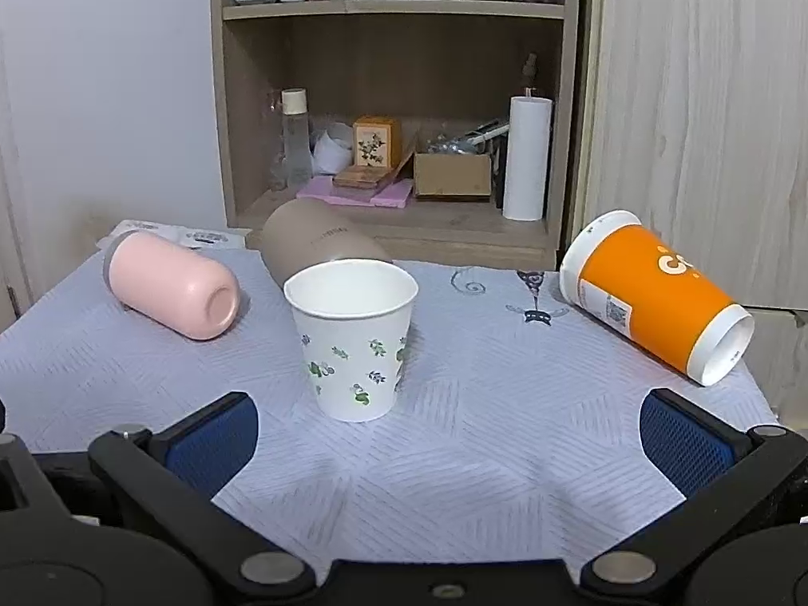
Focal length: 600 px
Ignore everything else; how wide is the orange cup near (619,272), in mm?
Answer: Around 69 millimeters across.
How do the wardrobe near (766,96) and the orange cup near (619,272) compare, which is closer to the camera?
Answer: The orange cup, by the look of it.
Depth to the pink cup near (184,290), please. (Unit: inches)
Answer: Its depth is about 15.5 inches.
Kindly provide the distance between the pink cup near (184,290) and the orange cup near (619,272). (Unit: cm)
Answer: Straight line: 31.2 centimeters.
